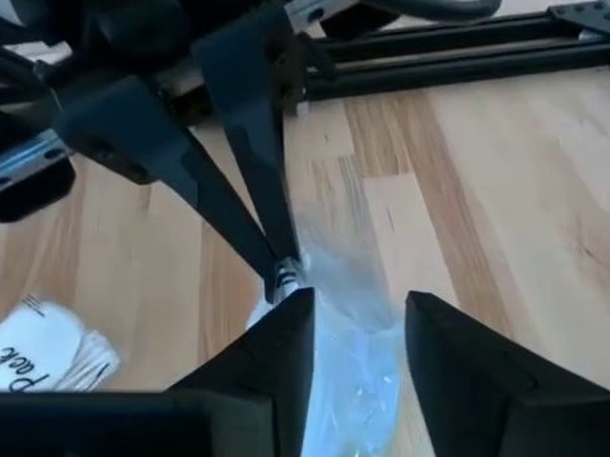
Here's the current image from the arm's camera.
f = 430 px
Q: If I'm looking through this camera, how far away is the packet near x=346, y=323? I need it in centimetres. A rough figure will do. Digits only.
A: 28
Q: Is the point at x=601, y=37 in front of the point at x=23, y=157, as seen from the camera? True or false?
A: false
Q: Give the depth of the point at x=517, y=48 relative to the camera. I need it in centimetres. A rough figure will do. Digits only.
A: 42
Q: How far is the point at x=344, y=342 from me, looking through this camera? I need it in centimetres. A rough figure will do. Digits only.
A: 27
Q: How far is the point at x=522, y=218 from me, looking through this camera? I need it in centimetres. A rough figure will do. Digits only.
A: 32
